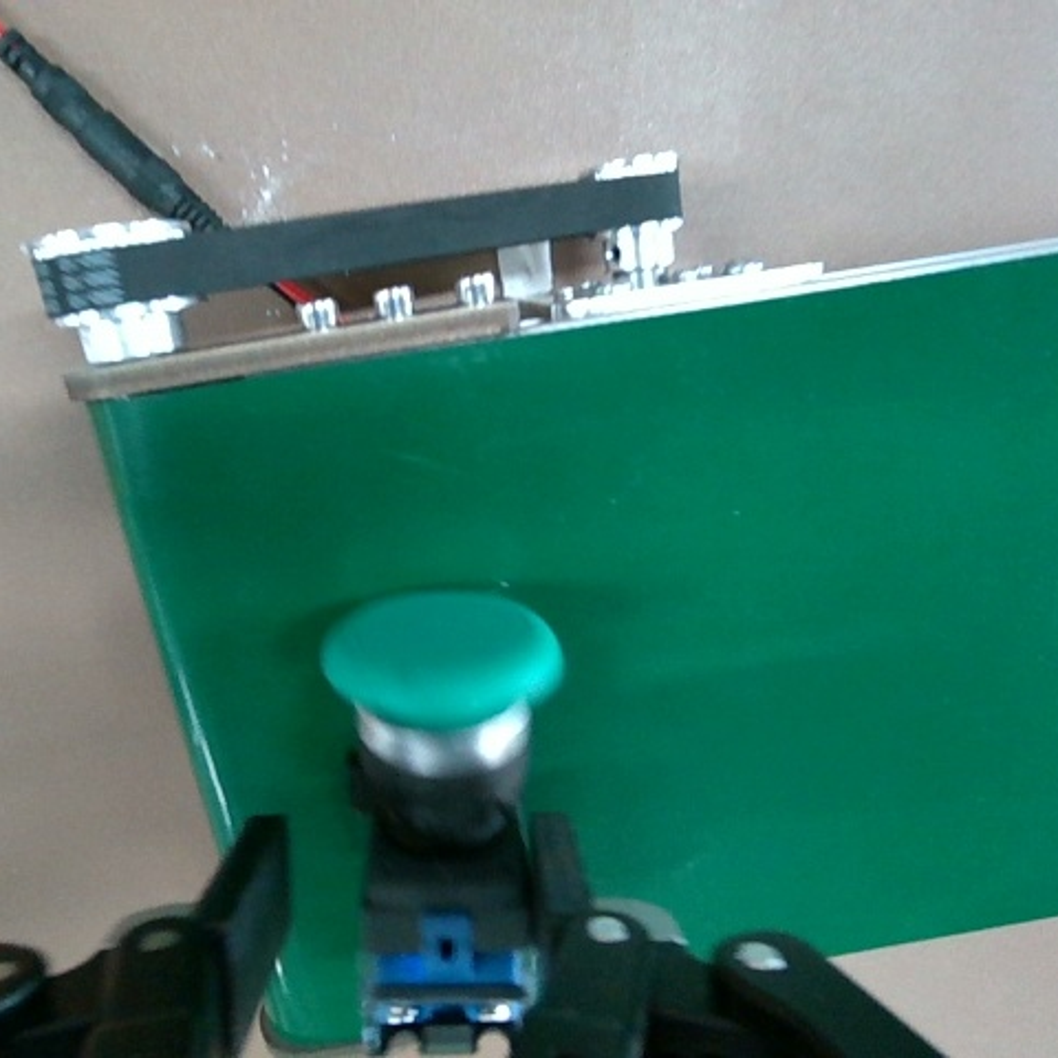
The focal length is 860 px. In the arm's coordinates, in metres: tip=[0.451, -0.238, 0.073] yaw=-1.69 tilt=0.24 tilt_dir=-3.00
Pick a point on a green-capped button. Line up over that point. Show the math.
Green-capped button: at (428, 660)
Where the gripper would land: (409, 861)
Error right in the picture ≈ 0.006 m
Error up in the picture ≈ 0.046 m
Picture right, in the arm's axes = (cos(yaw), sin(yaw)) = (cos(-1.69), sin(-1.69)) = (-0.119, -0.993)
Picture up, in the arm's axes = (-sin(yaw), cos(yaw)) = (0.993, -0.119)
Move = error right × picture right + error up × picture up = 0.006 × (-0.119, -0.993) + 0.046 × (0.993, -0.119) = (0.045, -0.011) m
New position = tip + move = (0.451, -0.238) + (0.045, -0.011) = (0.496, -0.249) m
Length of the move = √(0.045² + (-0.011)²) = 0.046 m
Already lined up (within 0.02 m)? 0.046 ≥ 0.02, so no
